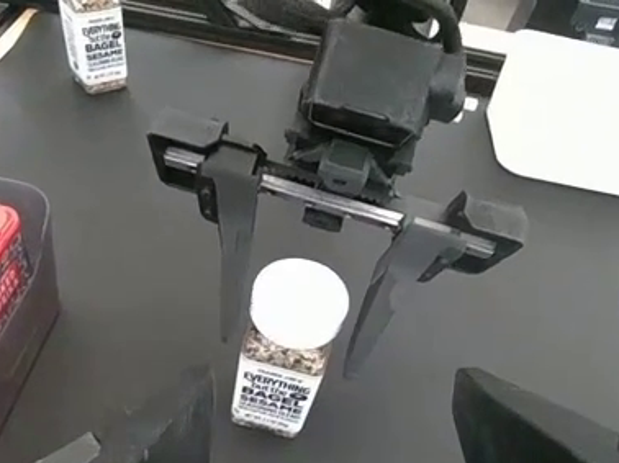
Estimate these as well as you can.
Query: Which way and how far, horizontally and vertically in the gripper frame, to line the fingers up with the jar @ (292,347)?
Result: left by 0.8 cm and down by 4.8 cm
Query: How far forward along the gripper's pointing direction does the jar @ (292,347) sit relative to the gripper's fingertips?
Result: 11.8 cm
